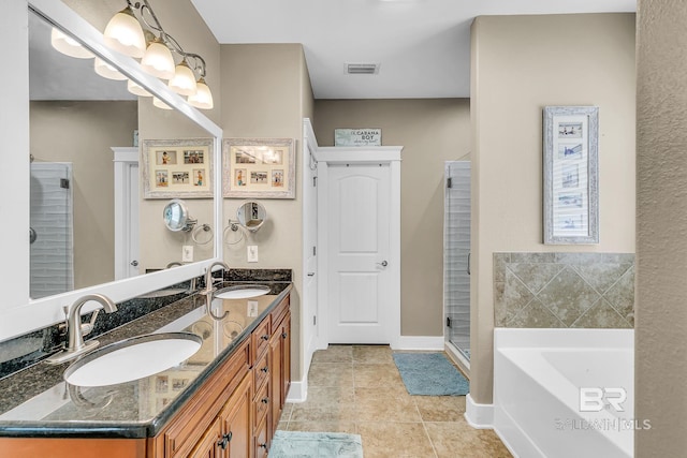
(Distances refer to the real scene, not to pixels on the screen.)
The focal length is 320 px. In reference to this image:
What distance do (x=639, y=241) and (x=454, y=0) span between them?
6.88ft

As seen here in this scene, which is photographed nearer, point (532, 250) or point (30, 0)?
point (30, 0)

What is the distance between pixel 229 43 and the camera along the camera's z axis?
245 centimetres

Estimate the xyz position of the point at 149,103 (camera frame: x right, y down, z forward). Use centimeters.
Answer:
(-98, -63, 163)

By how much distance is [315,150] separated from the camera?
3.23m

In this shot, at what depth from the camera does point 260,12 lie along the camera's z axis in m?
2.13

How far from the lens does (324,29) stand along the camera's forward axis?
231cm

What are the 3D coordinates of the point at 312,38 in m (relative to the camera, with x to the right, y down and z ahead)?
(-0.23, -1.43, 2.41)

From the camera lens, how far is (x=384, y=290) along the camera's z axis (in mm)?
3512

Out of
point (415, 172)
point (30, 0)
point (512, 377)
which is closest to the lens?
point (30, 0)

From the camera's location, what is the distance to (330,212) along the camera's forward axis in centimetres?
353

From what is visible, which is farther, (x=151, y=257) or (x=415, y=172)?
(x=415, y=172)

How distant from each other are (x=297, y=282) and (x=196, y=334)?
4.01ft

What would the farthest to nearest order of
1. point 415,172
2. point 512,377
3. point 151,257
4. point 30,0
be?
point 415,172
point 512,377
point 151,257
point 30,0

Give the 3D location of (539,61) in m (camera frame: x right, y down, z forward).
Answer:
(1.30, -1.11, 2.14)

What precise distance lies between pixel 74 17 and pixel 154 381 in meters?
1.30

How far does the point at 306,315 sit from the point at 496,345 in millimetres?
1440

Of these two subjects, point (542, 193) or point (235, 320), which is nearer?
point (235, 320)

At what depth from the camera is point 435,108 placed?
349 centimetres

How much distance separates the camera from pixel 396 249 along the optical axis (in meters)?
3.46

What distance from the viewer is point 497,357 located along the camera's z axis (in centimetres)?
210

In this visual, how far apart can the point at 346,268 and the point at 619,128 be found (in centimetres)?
253

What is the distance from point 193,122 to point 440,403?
2627mm
